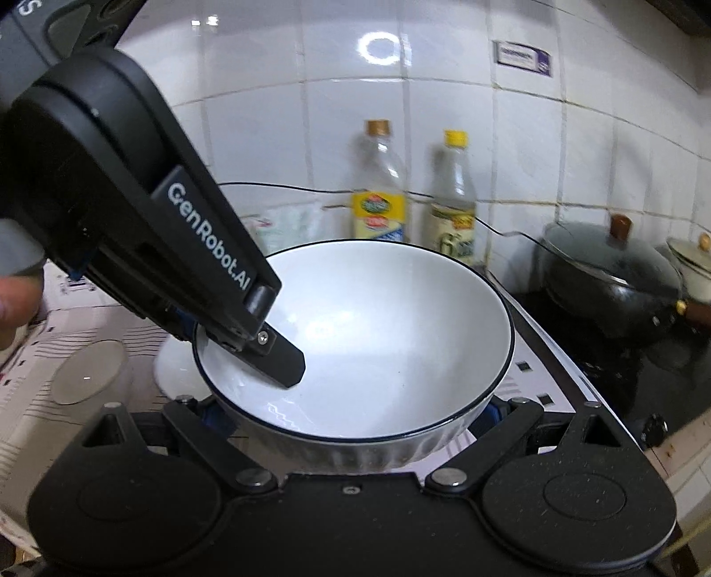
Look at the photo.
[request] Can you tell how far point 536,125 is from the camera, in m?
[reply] It's roughly 0.456 m from the lens.
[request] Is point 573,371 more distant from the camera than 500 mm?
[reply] No
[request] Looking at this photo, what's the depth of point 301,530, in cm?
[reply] Somewhere near 4.4 cm.
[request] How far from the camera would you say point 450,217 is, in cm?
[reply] That's 44.1 cm.
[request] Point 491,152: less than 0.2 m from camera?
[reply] No
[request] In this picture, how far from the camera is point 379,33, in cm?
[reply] 37.3 cm from the camera.
